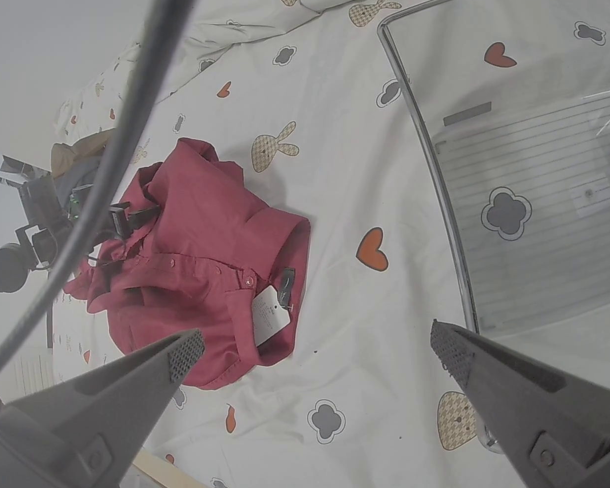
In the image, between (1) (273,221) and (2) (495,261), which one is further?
(1) (273,221)

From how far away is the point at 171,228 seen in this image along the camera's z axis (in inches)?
13.47

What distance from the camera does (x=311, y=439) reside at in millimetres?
260

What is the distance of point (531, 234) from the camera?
0.595 ft

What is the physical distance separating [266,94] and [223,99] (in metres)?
0.12

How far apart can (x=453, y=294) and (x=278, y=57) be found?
439 millimetres

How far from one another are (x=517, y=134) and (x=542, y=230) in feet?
0.32

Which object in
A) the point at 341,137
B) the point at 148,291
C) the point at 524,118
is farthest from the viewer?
the point at 148,291

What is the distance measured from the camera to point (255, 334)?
1.007 feet

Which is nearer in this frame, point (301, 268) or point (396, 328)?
point (396, 328)

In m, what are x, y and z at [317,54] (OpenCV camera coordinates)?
(0.017, -0.287, 0.327)

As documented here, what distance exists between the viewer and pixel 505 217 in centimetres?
19.5

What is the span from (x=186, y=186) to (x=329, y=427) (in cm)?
32.9

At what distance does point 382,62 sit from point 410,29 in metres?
0.19

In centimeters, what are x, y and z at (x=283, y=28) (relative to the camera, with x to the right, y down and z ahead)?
(-4.4, -37.7, 35.8)

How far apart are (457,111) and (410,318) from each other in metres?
0.22

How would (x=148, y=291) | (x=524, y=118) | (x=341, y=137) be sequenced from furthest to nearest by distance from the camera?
1. (x=148, y=291)
2. (x=341, y=137)
3. (x=524, y=118)

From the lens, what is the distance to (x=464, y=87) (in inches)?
8.58

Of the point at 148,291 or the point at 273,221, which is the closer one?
the point at 273,221

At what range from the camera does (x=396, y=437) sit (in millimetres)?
215

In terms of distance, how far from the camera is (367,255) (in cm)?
25.4

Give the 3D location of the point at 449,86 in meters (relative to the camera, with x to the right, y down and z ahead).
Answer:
(0.161, -0.171, 0.225)

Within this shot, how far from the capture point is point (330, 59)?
0.31 meters
